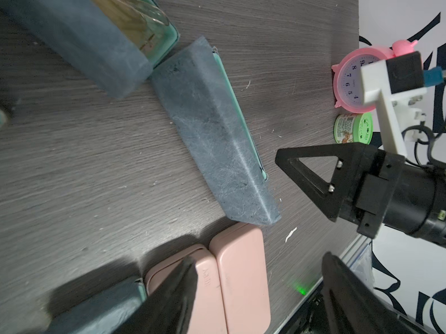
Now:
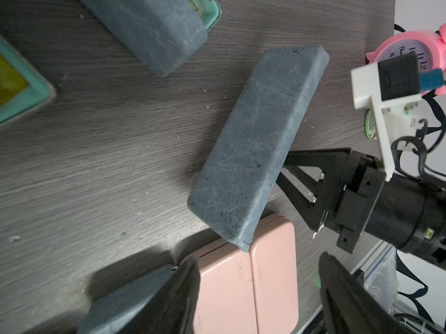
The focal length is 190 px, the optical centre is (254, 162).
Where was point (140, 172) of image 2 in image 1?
[102, 188]
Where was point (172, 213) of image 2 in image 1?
[136, 226]
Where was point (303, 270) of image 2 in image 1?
[276, 273]
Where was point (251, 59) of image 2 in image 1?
hidden
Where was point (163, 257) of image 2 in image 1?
[128, 270]
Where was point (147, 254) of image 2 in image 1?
[110, 267]
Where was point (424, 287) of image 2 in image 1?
[397, 282]
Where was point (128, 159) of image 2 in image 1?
[89, 176]
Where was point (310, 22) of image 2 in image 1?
[274, 39]
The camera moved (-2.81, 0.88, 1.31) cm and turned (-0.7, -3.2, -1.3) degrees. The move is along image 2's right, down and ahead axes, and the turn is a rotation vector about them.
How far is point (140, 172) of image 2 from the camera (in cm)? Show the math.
Match in image 1: (102, 188)
Lens distortion: small
Without the rotation = (102, 188) rotated by (0.7, 3.2, 1.3) degrees = (118, 181)
Parallax in x = 118 − 140 = -22 px
Pixels from centre = 118 − 254 = -136 px
Depth = (focal length × move right − pixels from centre × move ahead) / parallax = (190 × (-2.81) − (-136) × 1.31) / (-22) = (-533.9 − (-178.16)) / (-22) = -355.74 / (-22) = 16.2 cm
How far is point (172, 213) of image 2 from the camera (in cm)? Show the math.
Match in image 1: (136, 226)
Lens distortion: small
Without the rotation = (136, 226) rotated by (0.7, 3.2, 1.3) degrees = (149, 219)
Parallax in x = 149 − 172 = -23 px
Pixels from centre = 149 − 254 = -105 px
Depth = (focal length × move right − pixels from centre × move ahead) / parallax = (190 × (-2.81) − (-105) × 1.31) / (-23) = (-533.9 − (-137.55)) / (-23) = -396.35 / (-23) = 17.2 cm
